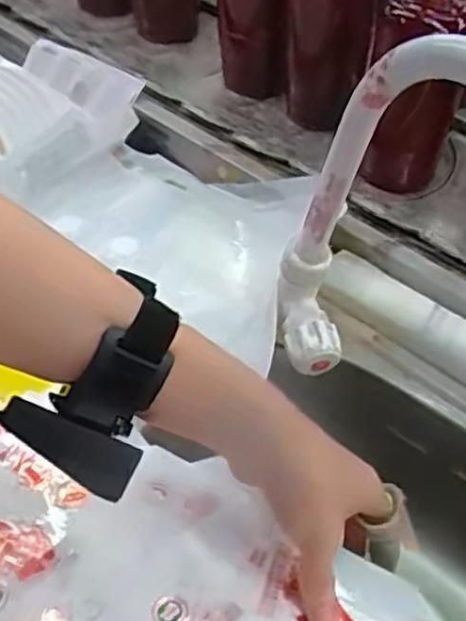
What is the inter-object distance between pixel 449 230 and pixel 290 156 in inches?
7.17

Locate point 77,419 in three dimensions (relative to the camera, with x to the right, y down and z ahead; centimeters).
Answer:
(-7.6, 5.4, 34.8)

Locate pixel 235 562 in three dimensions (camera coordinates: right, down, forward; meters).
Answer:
(0.002, 0.154, 0.422)

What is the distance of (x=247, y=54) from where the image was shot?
2.525ft

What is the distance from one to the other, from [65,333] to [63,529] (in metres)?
0.152

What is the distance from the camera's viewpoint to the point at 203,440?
1.212ft

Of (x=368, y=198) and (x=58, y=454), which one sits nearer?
(x=58, y=454)

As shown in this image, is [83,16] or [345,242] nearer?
[345,242]

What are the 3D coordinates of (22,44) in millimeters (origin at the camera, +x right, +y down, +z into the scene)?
(-242, -306, 843)

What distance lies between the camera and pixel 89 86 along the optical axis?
2.484 ft

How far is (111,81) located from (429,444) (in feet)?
1.584

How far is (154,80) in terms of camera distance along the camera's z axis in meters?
0.791

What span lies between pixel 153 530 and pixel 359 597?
0.133 metres

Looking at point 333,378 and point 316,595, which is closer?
point 316,595

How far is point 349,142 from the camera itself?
40.5 cm

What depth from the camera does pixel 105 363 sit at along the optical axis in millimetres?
335

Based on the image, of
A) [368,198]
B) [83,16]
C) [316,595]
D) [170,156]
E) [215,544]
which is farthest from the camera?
[83,16]

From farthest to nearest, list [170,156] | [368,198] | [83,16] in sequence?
1. [83,16]
2. [170,156]
3. [368,198]

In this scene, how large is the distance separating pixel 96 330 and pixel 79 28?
0.669 metres

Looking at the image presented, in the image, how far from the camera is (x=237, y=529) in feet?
1.442

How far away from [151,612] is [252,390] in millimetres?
146

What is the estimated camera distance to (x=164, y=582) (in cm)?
40.8

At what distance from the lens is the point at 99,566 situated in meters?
0.409
